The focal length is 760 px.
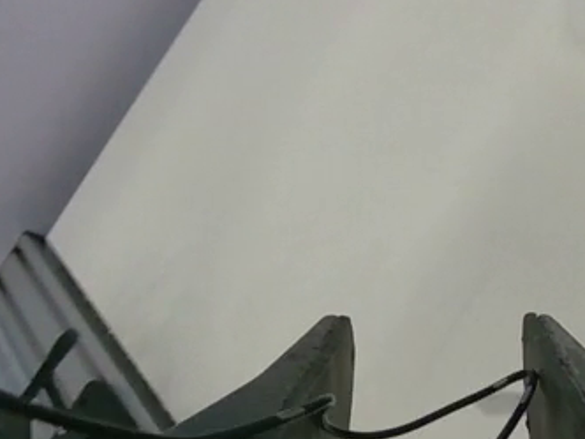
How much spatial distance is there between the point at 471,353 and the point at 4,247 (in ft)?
1.590

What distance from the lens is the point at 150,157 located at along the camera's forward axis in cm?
60.4

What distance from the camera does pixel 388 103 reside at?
44.4 centimetres

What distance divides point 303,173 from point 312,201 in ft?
0.080

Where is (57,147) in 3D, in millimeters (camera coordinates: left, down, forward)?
(191, -60, 689)

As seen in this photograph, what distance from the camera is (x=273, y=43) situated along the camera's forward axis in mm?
551

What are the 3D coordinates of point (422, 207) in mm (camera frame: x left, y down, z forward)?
(-69, -7, 396)

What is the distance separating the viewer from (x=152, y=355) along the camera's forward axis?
0.508 metres

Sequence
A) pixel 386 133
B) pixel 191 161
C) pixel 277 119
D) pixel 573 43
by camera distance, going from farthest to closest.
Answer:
pixel 191 161 → pixel 277 119 → pixel 386 133 → pixel 573 43

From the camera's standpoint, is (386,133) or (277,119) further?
(277,119)

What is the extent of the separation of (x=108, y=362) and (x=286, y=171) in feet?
0.576

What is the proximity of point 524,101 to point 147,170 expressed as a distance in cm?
31.6

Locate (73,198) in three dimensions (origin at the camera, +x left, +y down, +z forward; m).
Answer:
(0.172, -0.017, 0.662)

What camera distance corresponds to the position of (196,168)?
1.826 feet

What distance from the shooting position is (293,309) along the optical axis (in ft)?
1.425

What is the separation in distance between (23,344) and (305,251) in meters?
0.283

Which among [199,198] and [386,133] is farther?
[199,198]

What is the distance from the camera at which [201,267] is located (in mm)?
508

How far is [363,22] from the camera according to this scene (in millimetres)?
490

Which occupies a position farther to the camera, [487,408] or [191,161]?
[191,161]

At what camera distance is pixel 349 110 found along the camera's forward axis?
0.467m

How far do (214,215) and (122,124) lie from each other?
175 millimetres

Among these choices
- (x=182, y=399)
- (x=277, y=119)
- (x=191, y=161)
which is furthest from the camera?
(x=191, y=161)
